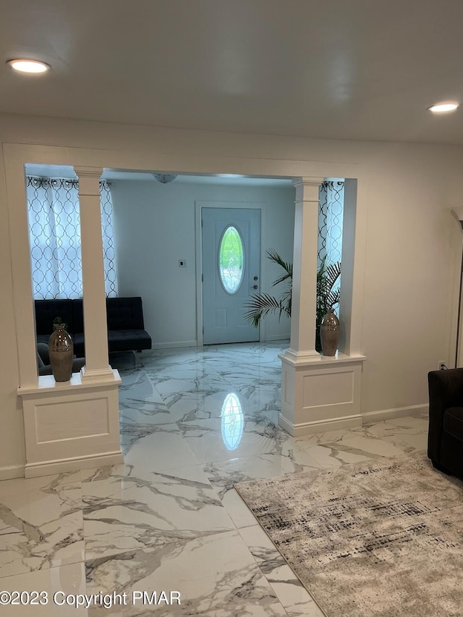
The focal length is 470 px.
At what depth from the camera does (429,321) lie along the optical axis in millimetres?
4123

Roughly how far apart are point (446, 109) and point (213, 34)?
1.70 meters

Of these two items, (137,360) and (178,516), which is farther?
(137,360)

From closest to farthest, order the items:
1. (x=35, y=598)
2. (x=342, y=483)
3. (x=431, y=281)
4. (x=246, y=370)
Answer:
1. (x=35, y=598)
2. (x=342, y=483)
3. (x=431, y=281)
4. (x=246, y=370)

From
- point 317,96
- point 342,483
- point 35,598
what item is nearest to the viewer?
point 35,598

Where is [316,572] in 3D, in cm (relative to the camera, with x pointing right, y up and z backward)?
(40, -124, -221)

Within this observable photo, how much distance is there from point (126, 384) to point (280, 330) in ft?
10.0

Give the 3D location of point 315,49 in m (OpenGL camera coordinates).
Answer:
(0.34, 1.04, -1.90)

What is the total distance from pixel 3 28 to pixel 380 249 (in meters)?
3.03

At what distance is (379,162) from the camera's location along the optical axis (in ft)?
12.3

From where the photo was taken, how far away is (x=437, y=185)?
3.95m

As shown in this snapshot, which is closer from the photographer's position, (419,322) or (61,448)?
(61,448)

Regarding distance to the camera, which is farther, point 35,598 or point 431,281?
point 431,281

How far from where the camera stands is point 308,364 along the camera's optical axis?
12.2ft

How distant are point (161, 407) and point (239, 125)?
8.64ft

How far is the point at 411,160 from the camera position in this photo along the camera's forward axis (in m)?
3.84

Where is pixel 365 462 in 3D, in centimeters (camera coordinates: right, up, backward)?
(94, -108, -331)

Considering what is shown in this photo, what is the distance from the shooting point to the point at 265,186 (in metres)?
7.03

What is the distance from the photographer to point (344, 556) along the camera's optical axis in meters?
2.32

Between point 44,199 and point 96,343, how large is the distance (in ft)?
11.4

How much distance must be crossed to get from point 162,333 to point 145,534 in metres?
4.50

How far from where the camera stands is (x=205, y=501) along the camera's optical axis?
9.28 feet

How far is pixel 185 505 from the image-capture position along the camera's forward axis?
278 centimetres
